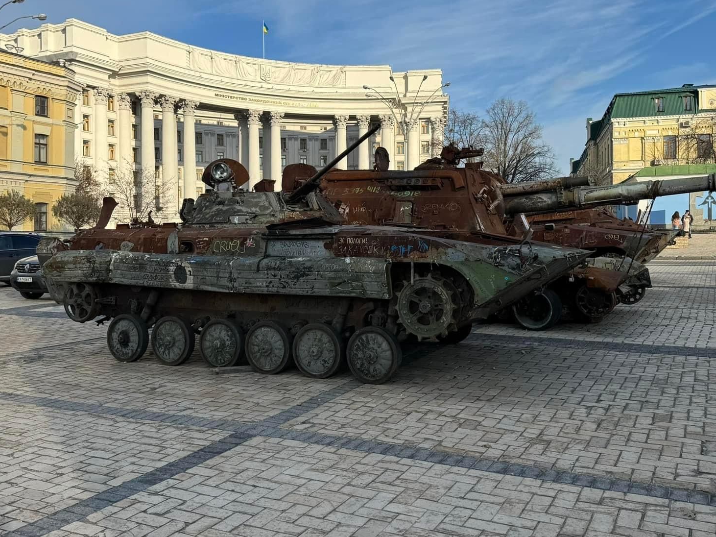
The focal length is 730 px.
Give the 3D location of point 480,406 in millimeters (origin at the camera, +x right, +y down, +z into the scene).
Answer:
(1134, 1274, 6833)

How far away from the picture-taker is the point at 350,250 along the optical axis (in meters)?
7.52

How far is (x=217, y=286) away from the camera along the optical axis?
8201 millimetres

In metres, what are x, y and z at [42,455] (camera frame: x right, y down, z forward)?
(-2.34, 1.38, 5.51)

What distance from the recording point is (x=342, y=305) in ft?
25.8

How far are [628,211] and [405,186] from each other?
106 ft

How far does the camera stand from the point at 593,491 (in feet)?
15.3

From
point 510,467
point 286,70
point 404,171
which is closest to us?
point 510,467

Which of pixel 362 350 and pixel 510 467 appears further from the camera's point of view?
pixel 362 350

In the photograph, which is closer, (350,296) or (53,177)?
(350,296)

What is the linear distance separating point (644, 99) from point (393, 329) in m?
59.5

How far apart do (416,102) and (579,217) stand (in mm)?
62512

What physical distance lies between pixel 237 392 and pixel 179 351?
5.45 ft

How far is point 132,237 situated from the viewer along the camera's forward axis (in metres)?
9.12

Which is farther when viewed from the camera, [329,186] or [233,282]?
[329,186]

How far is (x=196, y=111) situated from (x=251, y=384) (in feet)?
228

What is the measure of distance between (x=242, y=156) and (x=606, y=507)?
7728 centimetres

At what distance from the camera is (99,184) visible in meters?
50.1

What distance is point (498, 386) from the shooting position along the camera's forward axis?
25.1ft

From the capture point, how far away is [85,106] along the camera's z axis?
207ft

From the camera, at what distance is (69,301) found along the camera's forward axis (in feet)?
31.1

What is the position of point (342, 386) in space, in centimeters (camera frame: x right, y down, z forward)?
(-17, 123, 771)

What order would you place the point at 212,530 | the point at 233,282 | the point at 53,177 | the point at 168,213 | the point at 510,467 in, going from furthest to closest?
the point at 168,213 > the point at 53,177 > the point at 233,282 > the point at 510,467 > the point at 212,530
